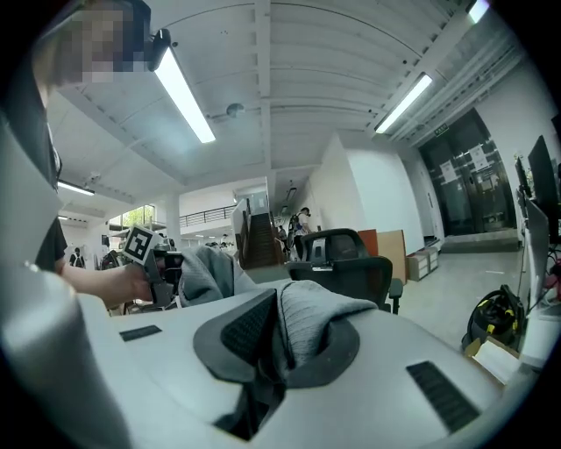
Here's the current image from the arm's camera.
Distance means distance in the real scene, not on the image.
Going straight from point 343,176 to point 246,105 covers 6.5 ft.
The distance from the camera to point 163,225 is 8.3 ft.
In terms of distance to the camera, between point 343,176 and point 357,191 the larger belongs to point 343,176.
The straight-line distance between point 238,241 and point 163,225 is 8.6 ft.
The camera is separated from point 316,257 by 1.7 ft.
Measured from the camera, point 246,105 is 4.6 ft away.
